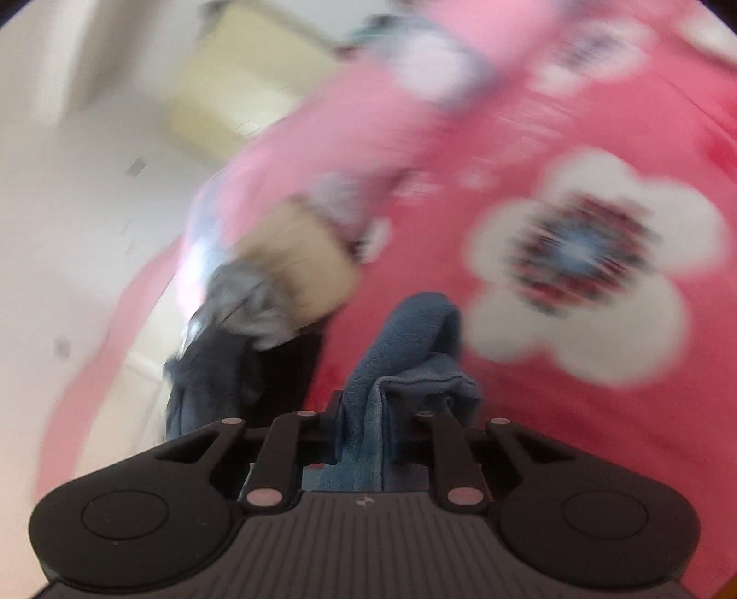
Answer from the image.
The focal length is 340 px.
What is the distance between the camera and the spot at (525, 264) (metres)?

~0.314 metres

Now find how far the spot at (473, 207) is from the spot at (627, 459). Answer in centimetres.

~37.2 centimetres

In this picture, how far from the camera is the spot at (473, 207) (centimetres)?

~43.7 centimetres

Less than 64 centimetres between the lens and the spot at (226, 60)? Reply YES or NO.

NO

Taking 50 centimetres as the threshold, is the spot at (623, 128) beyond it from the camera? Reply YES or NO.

NO

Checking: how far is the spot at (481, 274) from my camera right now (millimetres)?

~365 millimetres

